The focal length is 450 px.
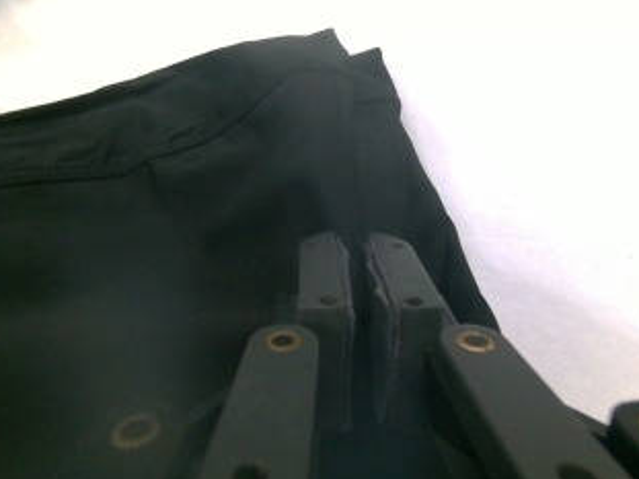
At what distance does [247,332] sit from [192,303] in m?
0.02

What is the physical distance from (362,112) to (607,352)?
11.3cm

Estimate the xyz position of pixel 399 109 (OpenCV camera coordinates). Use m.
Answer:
(0.032, -0.051, 0.178)

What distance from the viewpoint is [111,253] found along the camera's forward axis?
159 mm

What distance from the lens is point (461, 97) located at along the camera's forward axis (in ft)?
0.62

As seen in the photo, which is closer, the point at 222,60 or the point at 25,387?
the point at 25,387

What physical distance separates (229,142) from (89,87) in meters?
0.10

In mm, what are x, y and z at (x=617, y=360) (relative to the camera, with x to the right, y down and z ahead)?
(85, 35, 128)

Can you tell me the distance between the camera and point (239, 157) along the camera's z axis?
0.17m

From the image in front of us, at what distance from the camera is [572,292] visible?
14.0 centimetres

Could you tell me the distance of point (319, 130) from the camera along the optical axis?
162 mm

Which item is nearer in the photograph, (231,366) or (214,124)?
(231,366)

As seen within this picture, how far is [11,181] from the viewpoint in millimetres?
177

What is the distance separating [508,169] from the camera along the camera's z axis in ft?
0.55

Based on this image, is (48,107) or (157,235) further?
(48,107)

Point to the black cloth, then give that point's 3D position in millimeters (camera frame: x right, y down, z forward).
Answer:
[101,305], at (-71, 22, 144)

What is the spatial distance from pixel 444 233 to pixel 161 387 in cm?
9.7

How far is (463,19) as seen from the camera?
0.21 meters
